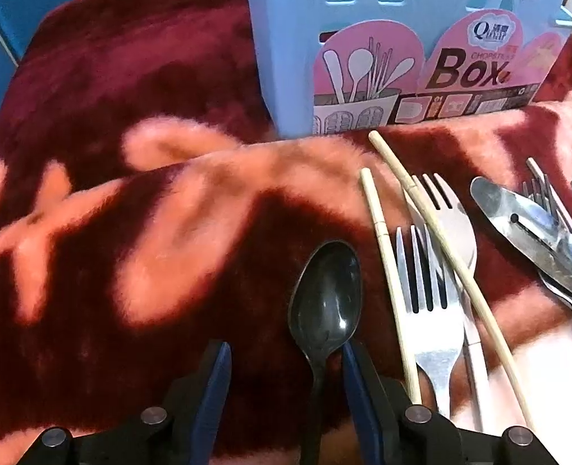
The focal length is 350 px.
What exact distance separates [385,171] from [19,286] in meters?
0.184

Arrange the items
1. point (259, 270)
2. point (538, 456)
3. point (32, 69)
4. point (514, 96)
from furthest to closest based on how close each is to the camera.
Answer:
point (32, 69), point (514, 96), point (259, 270), point (538, 456)

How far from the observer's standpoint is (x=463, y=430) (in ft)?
0.216

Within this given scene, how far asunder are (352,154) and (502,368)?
0.115 meters

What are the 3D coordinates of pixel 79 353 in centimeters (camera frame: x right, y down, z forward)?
(-8.6, 4.8, 11.8)

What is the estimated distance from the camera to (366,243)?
0.443 ft

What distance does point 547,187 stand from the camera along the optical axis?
0.130m

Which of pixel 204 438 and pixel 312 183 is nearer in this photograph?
pixel 204 438

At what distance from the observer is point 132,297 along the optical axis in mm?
128

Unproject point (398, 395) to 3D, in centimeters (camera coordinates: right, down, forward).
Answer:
(3.0, 4.3, 8.2)

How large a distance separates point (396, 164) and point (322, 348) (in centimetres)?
7.9

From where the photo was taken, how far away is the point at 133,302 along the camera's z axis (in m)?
0.128

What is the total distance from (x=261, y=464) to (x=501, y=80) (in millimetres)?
218

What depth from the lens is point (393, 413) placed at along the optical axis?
7.3 cm

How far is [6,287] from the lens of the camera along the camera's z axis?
0.429 ft

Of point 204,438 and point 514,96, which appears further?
point 514,96

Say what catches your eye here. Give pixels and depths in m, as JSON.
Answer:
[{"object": "blanket", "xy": [129, 213], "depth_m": 0.145}, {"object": "black spoon", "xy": [326, 297], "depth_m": 0.116}]

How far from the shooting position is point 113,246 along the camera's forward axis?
0.138 m
